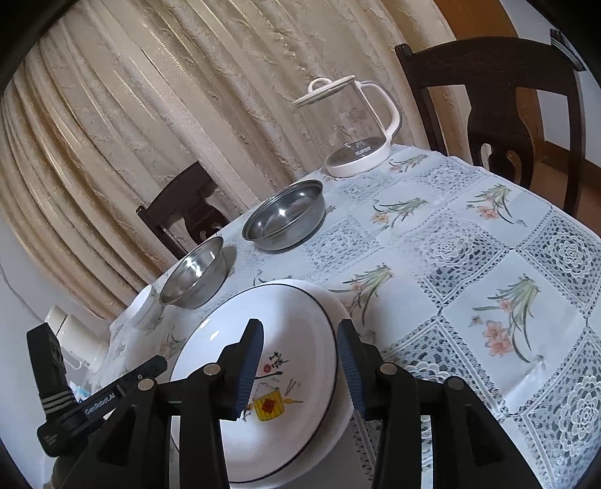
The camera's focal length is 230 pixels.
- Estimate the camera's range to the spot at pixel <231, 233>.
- 21.1 in.
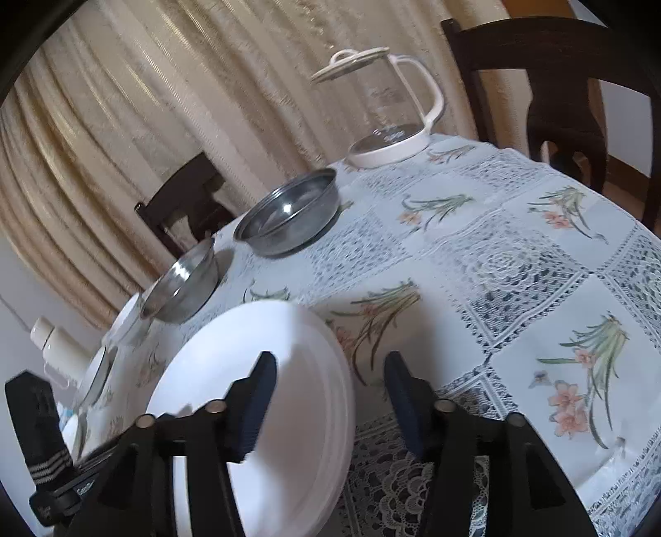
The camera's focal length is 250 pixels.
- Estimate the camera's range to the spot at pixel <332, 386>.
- 4.7 in.
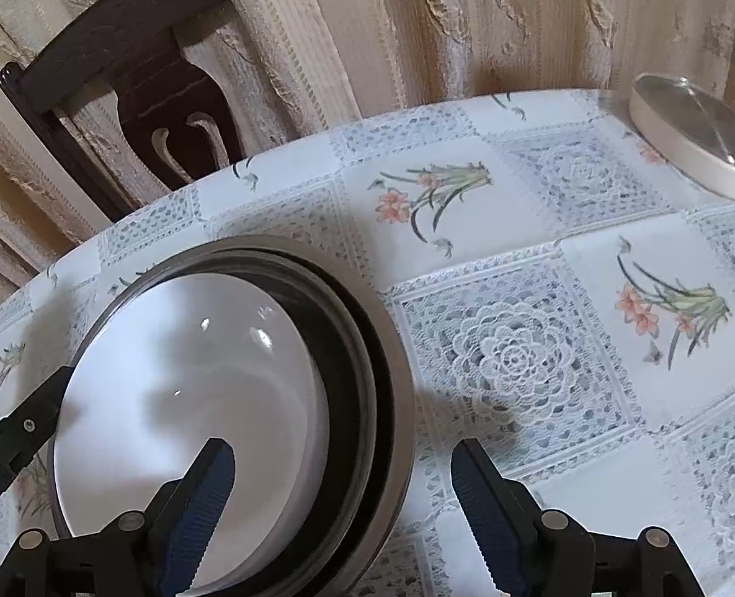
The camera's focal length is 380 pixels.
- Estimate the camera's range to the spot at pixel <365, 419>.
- 4.2 in.
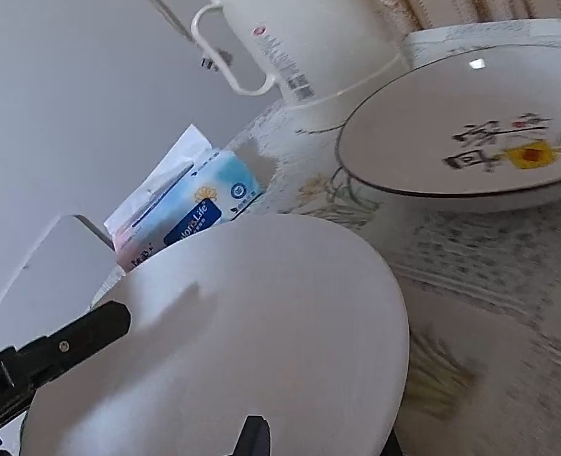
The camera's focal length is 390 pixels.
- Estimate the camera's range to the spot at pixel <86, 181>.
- 31.7 in.
